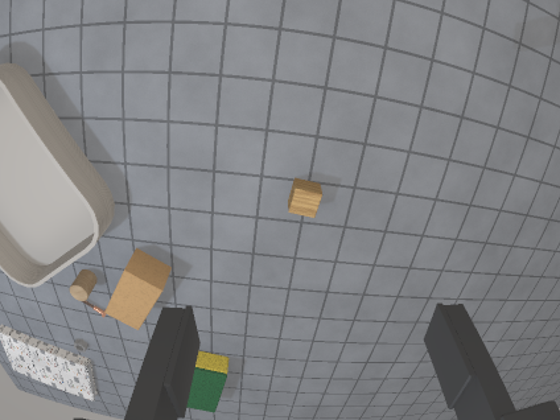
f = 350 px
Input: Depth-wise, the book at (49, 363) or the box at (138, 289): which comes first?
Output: The box
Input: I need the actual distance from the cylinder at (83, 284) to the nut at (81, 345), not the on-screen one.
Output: 15.1 cm
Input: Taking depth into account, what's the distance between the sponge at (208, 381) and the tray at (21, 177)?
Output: 33.6 cm
